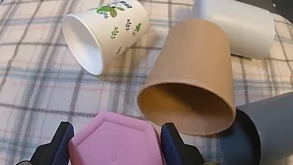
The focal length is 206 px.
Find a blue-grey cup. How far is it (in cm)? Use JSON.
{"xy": [274, 130], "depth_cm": 12.9}
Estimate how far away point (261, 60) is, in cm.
24.5
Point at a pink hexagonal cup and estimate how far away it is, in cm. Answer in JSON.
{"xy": [117, 159], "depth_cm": 9.6}
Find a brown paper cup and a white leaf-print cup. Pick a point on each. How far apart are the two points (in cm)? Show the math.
Brown paper cup: pixel (191, 80), depth ≈ 13.7 cm
White leaf-print cup: pixel (104, 34), depth ≈ 19.0 cm
Offset across the image ≈ 7.6 cm
Depth offset = 19.0 − 13.7 = 5.3 cm
Straight-line distance = √(offset across the image² + depth offset²) = √(7.6² + 5.3²) = 9.3 cm
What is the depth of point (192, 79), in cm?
13.7
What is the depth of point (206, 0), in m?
0.213
